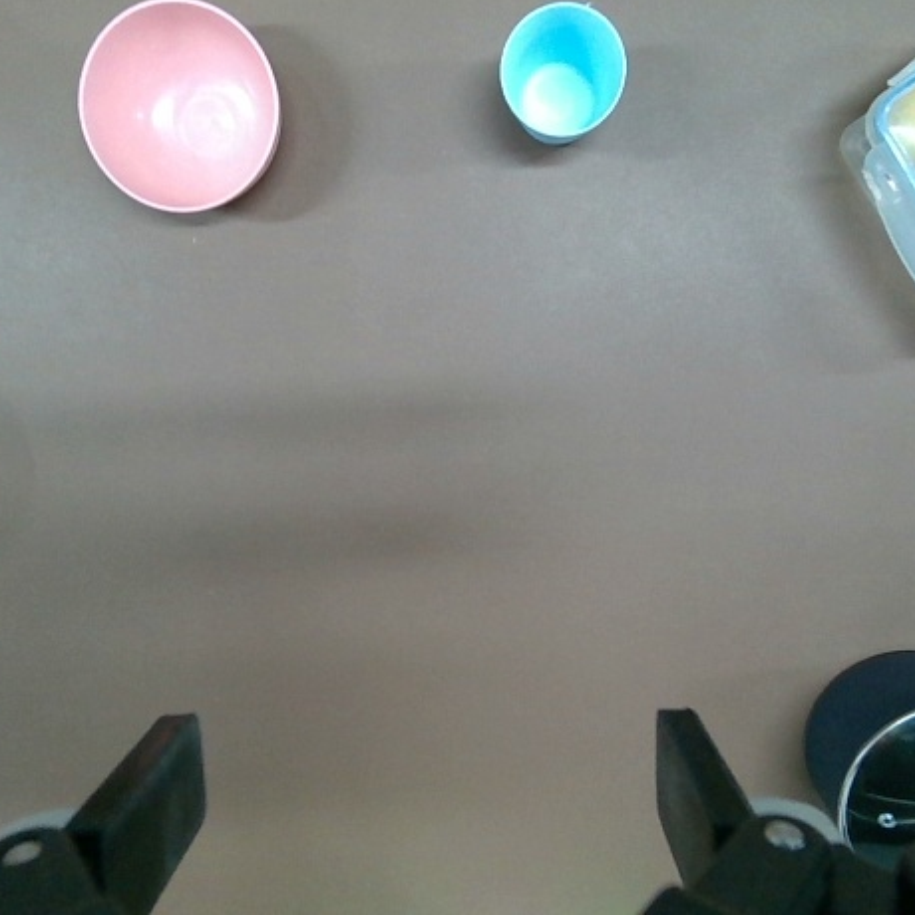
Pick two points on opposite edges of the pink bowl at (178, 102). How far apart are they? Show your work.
True size ≈ 13.7 cm
Opposite edges: (78, 105), (281, 105)
Size in pixels = 281 - 78 = 203 px
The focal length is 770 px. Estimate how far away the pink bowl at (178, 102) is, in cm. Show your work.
Distance from the camera = focal length · true size / size in pixels = 770 · 13.7 / 203 = 52.0 cm
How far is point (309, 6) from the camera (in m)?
0.539
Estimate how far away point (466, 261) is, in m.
0.564
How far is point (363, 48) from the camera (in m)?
0.542
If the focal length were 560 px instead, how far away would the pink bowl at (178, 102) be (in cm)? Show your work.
Distance from the camera = focal length · true size / size in pixels = 560 · 13.7 / 203 = 37.8 cm
